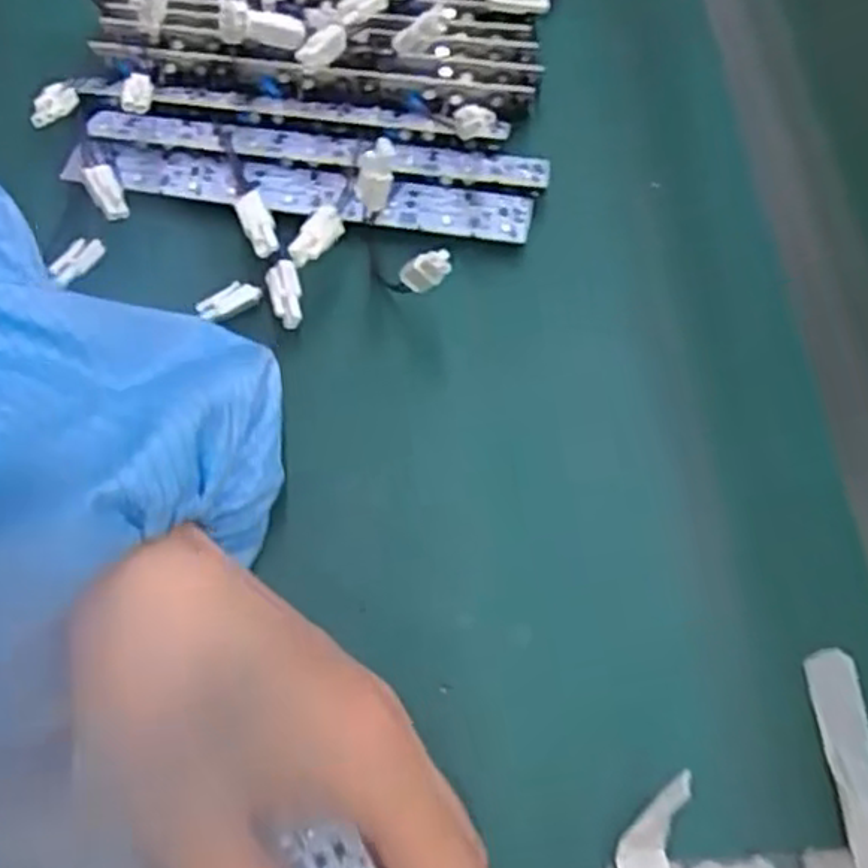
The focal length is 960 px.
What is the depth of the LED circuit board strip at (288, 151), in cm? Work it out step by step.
Endpoints: (86, 121), (549, 178)
True size: about 19.2 cm
Size in pixels = sqrt((549 - 86)^2 + (178 - 121)^2) = 466 px
Depth = focal length * true size / size in pixels = 960 * 19.2 / 466 = 39.6 cm
